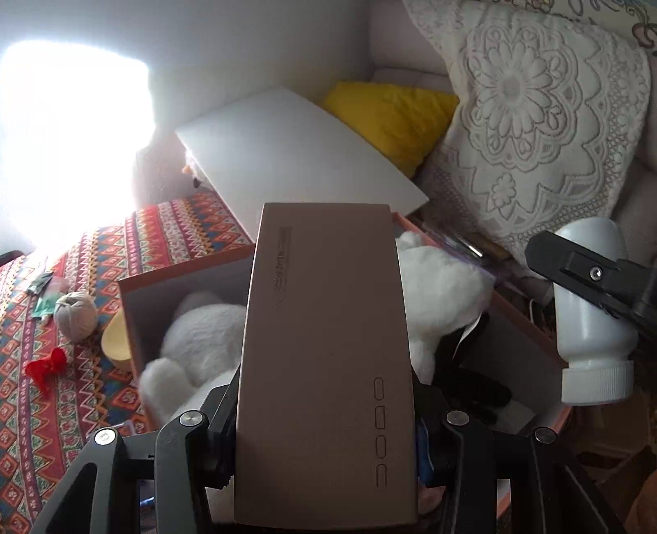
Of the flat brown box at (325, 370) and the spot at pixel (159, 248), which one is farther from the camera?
the spot at pixel (159, 248)
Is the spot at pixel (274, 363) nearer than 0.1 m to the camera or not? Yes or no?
yes
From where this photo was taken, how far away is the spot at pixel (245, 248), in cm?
28.8 cm
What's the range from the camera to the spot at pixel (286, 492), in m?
0.058 m
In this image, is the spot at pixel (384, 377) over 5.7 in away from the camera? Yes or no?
no
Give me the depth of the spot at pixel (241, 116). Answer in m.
0.423 m
